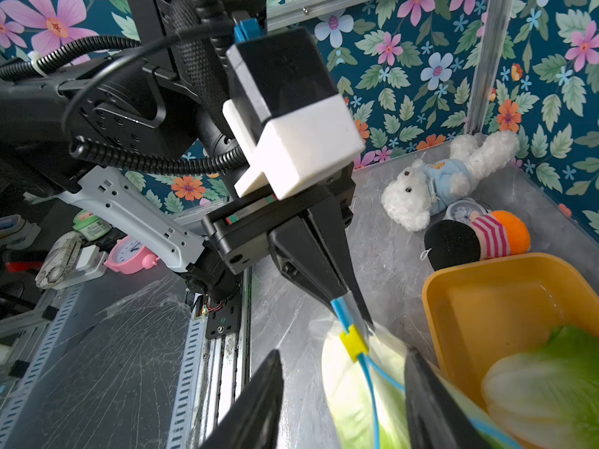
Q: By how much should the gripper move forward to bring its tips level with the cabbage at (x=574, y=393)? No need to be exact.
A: 12 centimetres.
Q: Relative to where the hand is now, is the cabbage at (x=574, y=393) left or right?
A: Right.
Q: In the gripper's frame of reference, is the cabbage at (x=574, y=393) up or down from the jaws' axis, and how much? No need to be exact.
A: Down: 22 centimetres.
